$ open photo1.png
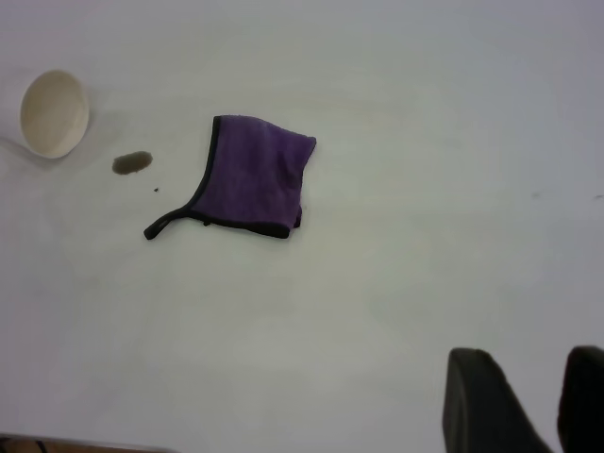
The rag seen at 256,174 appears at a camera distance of 22.3 inches.
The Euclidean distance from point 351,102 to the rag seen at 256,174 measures 5.6 inches.
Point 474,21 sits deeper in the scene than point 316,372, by 7.9 inches.
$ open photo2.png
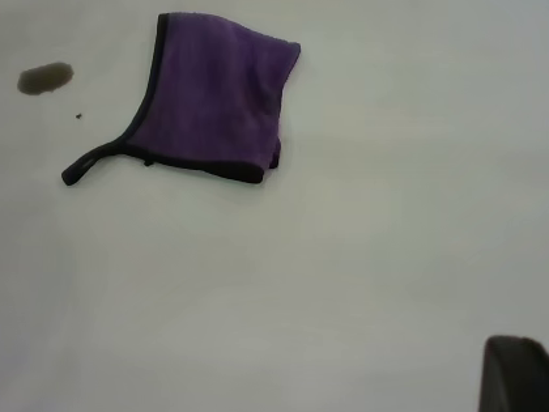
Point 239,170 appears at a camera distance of 21.2 inches.
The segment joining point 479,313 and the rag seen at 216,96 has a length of 9.1 inches.
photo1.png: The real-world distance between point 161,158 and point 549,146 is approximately 15.4 inches.
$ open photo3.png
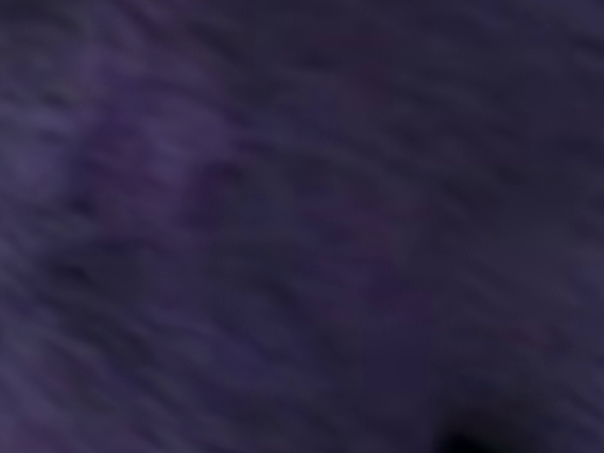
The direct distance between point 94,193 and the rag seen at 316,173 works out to 0.7 inches.
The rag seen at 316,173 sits 4.3 inches from the camera.
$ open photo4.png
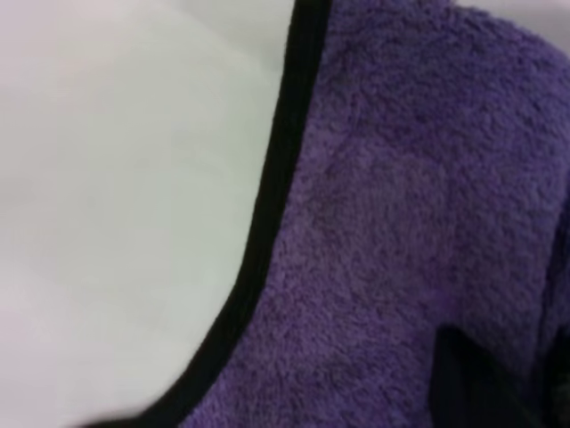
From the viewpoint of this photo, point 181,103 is 5.1 inches away.
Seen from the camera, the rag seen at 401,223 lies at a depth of 4.7 inches.
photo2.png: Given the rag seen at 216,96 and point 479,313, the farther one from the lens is the rag seen at 216,96.
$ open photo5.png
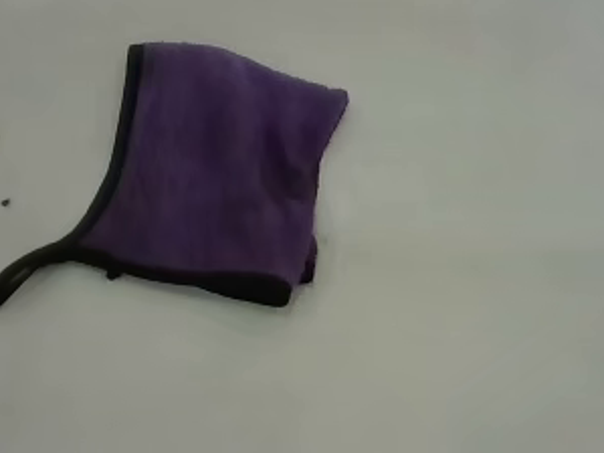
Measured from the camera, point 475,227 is 21.9 inches away.
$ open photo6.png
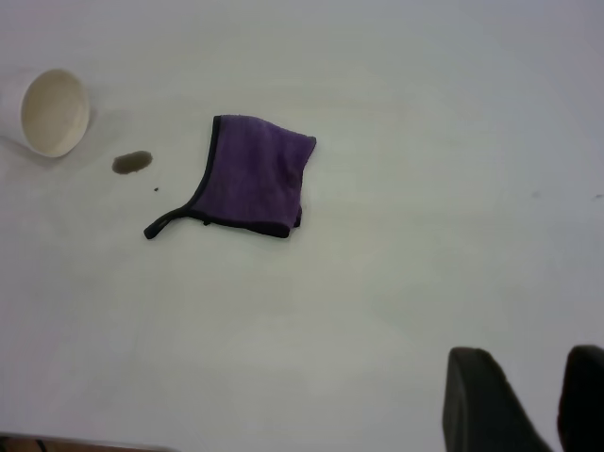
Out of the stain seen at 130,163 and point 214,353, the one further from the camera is the stain seen at 130,163.
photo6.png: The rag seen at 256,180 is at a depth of 22.2 inches.
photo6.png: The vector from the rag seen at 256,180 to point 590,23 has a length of 17.1 inches.
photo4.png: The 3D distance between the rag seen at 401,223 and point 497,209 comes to 0.8 inches.
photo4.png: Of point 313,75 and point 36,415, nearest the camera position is point 313,75.
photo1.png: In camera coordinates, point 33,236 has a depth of 21.8 inches.
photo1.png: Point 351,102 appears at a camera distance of 24.5 inches.
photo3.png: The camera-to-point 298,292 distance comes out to 4.5 inches.
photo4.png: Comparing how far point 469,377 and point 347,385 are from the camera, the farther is point 347,385.
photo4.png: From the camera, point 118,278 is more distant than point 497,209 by 1.0 inches.
